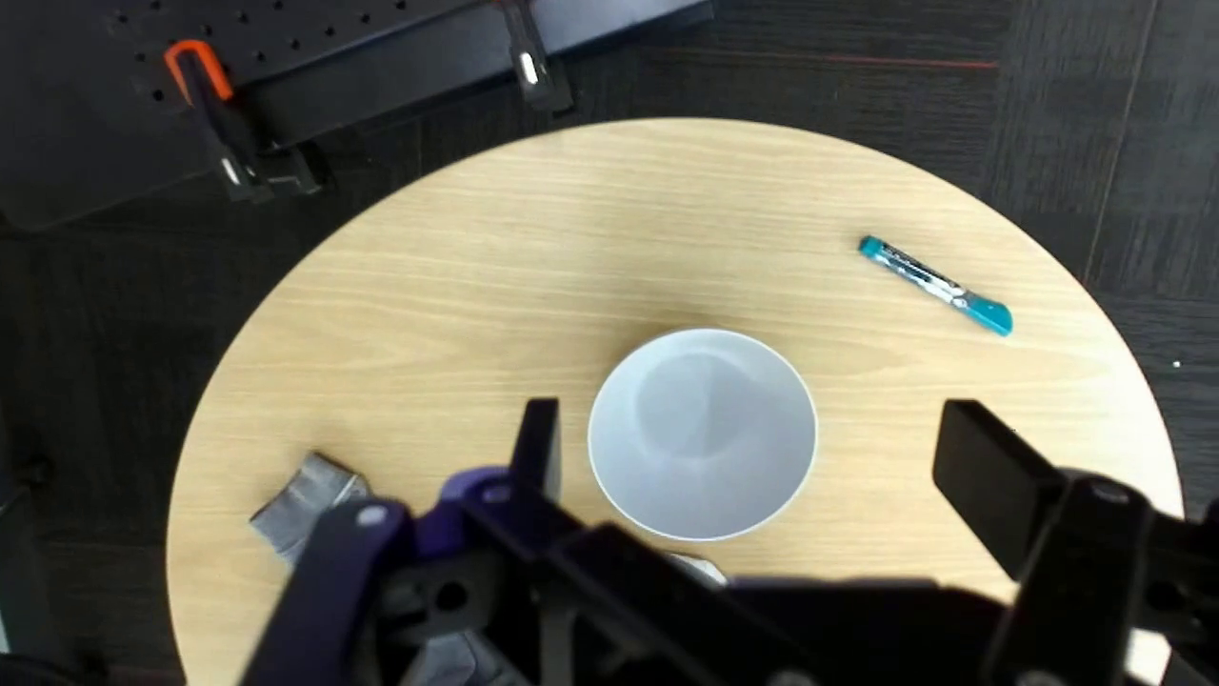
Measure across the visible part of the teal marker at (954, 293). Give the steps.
True size ~ 14.3 cm
Edge pixels: (861, 242), (1013, 326)
Apparent size = sqrt((1013 - 861)**2 + (326 - 242)**2) = 174 px
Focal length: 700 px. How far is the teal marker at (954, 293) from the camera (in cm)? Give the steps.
Distance = focal length * true size / apparent size = 700 * 14.3 / 174 = 57.5 cm
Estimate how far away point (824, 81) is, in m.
1.20
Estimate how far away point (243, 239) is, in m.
1.28
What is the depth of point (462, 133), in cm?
121.9
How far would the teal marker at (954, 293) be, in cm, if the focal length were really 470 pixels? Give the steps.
Distance = focal length * true size / apparent size = 470 * 14.3 / 174 = 38.6 cm
